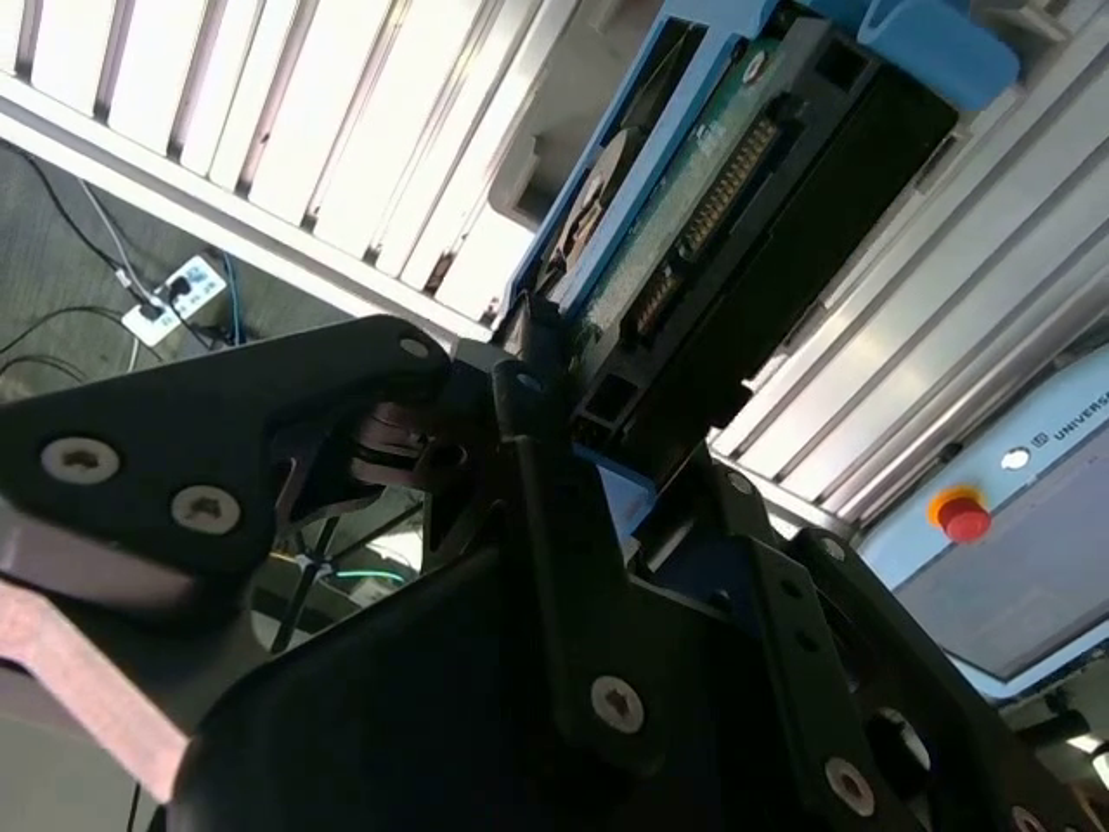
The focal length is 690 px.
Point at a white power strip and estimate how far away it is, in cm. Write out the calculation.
Location: (205, 281)
Endpoints: (161, 286), (190, 320)
Size in pixels = √((190 − 161)² + (320 − 286)²) = 45 px
True size ≈ 8.0 cm
Depth = focal length × true size / size in pixels = 690 × 8.0 / 45 = 122.7 cm
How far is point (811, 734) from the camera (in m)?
0.073
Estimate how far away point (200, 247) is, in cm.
127.7
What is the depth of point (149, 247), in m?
1.277
